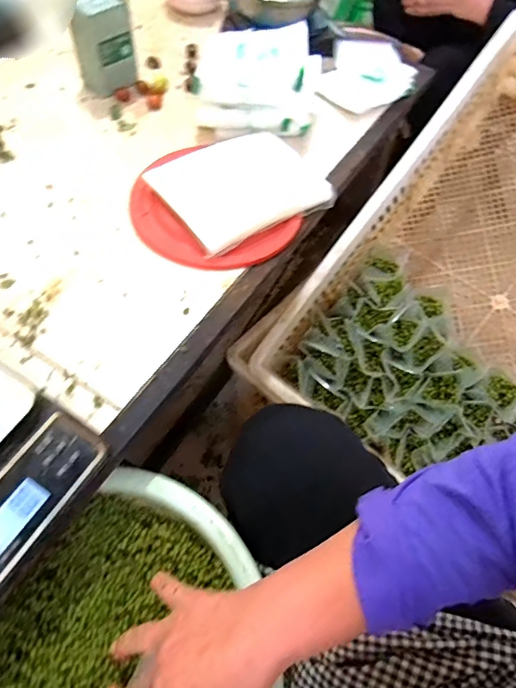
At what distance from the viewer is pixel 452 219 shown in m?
0.78

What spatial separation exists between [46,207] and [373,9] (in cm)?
103.9

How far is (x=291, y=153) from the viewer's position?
65.1 cm

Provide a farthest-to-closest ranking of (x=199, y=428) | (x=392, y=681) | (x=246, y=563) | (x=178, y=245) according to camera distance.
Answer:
(x=199, y=428), (x=178, y=245), (x=246, y=563), (x=392, y=681)

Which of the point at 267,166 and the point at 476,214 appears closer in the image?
the point at 267,166

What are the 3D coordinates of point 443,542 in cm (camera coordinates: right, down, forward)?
(11.7, 12.6, 29.1)

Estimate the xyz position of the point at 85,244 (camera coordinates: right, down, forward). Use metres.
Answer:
(-0.218, -0.125, 0.581)

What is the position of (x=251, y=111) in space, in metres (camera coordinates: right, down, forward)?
(-0.010, -0.337, 0.670)

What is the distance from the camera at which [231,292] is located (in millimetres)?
554

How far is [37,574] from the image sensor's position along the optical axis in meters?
0.47

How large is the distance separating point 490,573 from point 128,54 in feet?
2.69

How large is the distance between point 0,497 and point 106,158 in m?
0.48

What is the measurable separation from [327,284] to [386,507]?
42.2 centimetres

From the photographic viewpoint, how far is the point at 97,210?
61.1 centimetres

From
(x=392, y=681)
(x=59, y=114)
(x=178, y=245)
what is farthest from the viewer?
(x=59, y=114)

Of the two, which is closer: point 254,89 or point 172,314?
point 172,314

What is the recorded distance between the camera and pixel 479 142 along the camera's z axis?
0.79m

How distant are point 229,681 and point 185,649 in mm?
37

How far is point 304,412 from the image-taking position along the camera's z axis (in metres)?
0.52

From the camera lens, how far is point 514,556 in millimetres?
283

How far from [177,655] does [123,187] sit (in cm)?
54.8

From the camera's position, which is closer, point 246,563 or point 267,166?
point 246,563

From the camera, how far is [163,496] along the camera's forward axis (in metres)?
0.49
